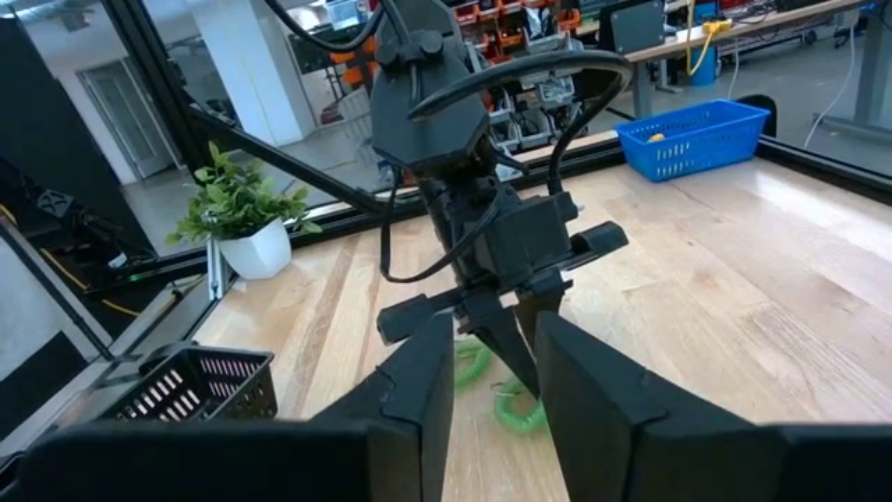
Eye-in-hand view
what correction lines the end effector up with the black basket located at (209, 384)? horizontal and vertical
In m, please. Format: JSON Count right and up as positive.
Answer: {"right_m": -0.221, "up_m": -0.190}
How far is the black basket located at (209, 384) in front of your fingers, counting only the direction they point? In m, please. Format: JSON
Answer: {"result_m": 0.232}
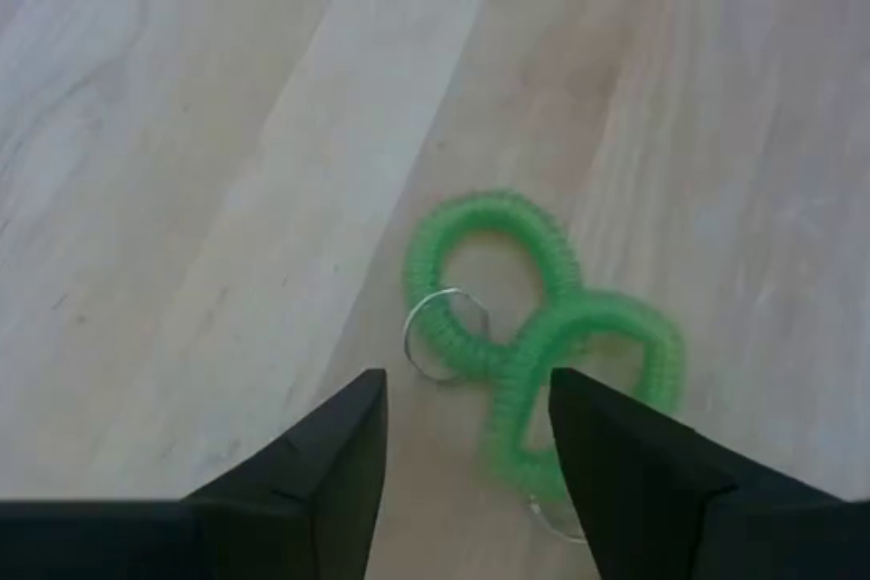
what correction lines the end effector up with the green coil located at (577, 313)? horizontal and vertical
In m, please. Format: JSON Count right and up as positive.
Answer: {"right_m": 0.031, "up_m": 0.006}
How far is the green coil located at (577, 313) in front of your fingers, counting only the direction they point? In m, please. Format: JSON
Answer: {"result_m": 0.027}
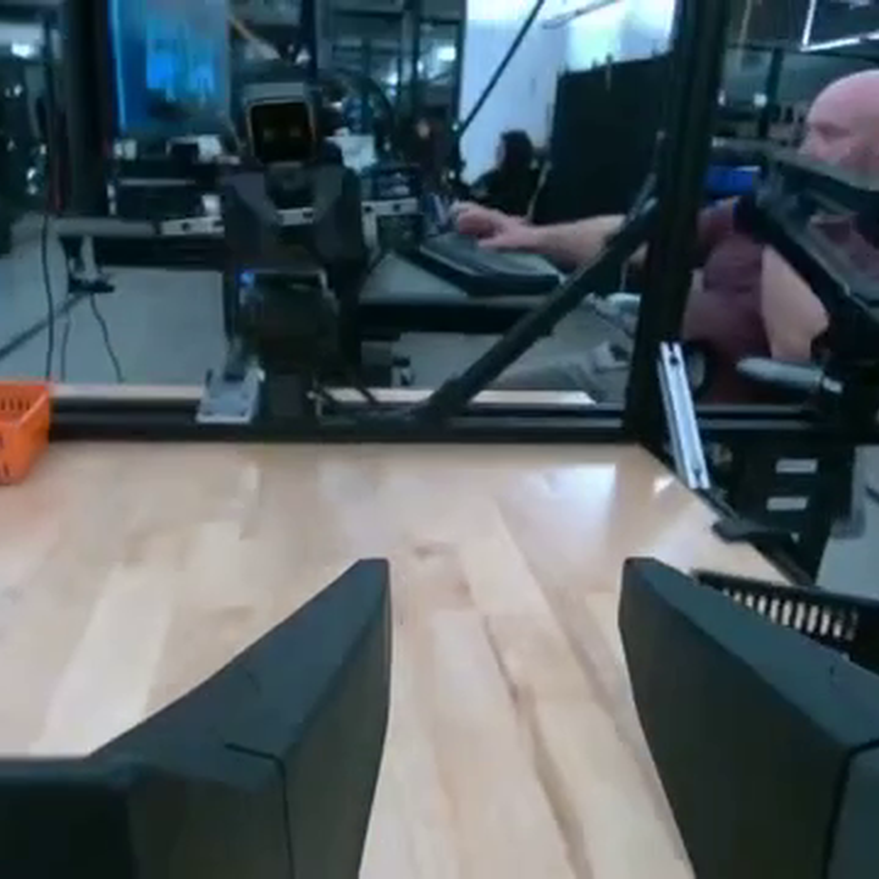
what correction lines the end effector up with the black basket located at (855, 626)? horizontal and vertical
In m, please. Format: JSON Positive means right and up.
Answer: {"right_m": 0.226, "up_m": -0.185}
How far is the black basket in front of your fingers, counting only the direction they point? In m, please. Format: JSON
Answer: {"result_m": 0.278}
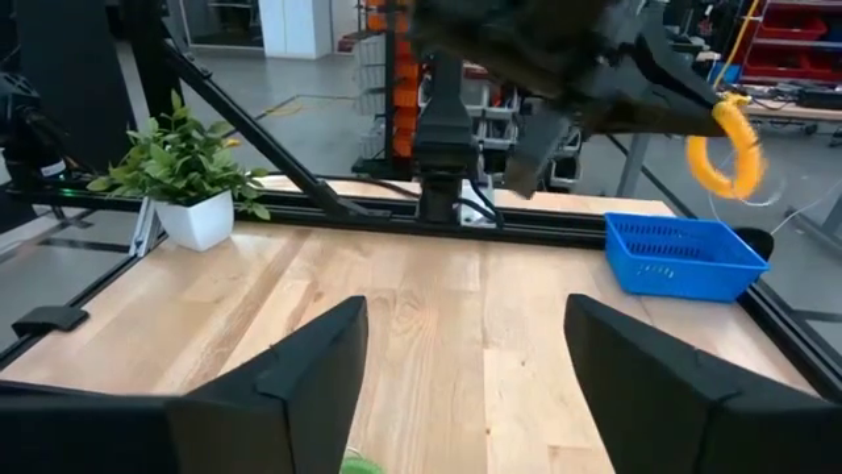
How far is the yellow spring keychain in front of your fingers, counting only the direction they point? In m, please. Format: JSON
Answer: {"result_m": 0.151}
